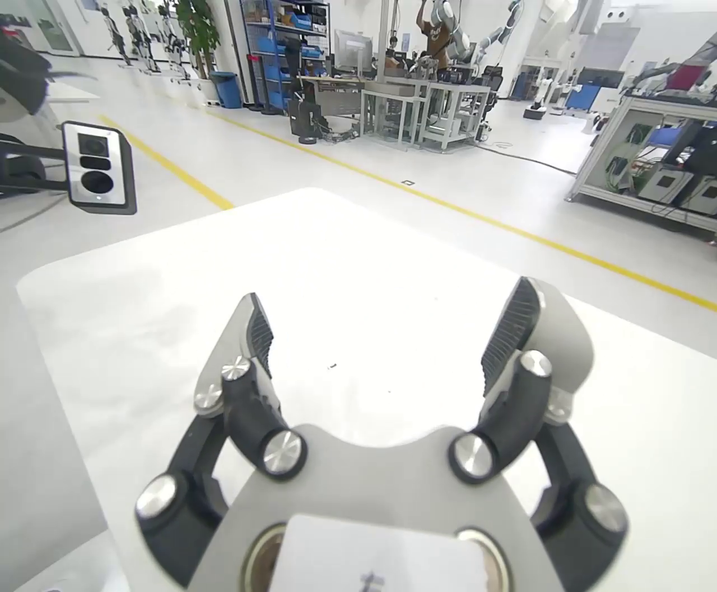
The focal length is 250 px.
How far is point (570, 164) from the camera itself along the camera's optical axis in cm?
366.4

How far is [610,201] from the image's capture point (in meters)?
2.74

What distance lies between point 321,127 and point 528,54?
15.281ft

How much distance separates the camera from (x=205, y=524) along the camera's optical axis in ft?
0.19

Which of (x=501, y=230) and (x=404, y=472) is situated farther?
(x=501, y=230)

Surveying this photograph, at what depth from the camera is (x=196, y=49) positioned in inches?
163.71

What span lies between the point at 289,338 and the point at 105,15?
25.747ft

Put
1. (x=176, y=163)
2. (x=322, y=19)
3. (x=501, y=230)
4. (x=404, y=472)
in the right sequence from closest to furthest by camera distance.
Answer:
(x=404, y=472)
(x=501, y=230)
(x=176, y=163)
(x=322, y=19)

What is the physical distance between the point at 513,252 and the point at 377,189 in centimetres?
141.4

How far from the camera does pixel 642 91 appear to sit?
232.9cm

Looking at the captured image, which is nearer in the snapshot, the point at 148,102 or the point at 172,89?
the point at 148,102

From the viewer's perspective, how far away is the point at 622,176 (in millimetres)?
2428

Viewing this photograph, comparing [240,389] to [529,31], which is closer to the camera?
[240,389]

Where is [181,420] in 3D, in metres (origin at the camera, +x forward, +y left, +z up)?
(0.261, 0.207, -0.150)

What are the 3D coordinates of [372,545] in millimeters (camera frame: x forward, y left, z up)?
(44, 1, -48)

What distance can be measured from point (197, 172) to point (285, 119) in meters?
2.72

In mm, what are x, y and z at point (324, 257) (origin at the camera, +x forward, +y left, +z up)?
(501, 111, 39)

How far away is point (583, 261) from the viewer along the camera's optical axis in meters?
1.85

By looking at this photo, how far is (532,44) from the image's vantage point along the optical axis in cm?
490.2

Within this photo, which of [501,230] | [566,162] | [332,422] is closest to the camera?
[332,422]

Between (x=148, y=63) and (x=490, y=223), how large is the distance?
725.6cm

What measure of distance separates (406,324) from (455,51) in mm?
4149

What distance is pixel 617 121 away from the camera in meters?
2.24
